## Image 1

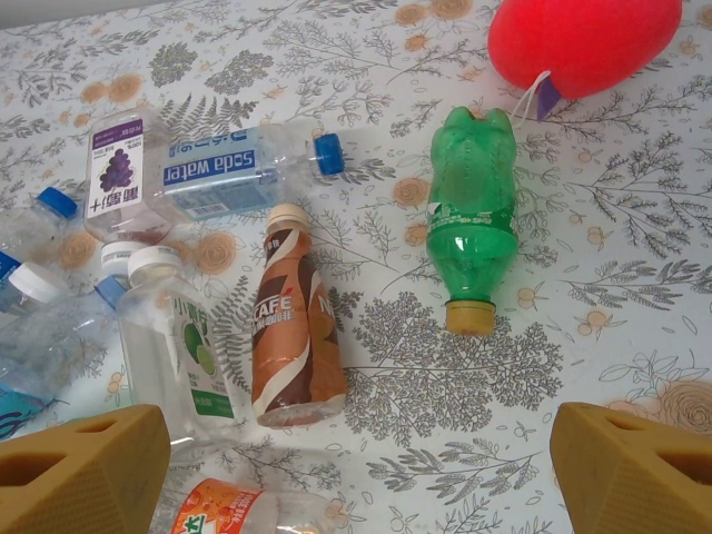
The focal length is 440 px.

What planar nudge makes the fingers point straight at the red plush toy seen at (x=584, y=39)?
right 0.150 m and up 0.079 m
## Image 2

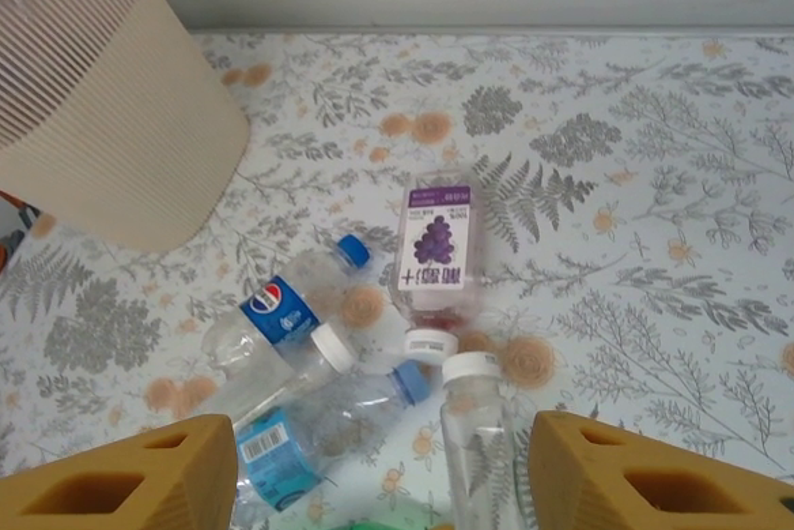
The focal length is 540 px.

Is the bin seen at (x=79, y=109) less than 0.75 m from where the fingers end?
yes
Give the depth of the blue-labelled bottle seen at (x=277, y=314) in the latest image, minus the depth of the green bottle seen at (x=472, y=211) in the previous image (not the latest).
0.147 m
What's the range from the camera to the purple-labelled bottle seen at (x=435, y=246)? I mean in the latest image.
0.422 m
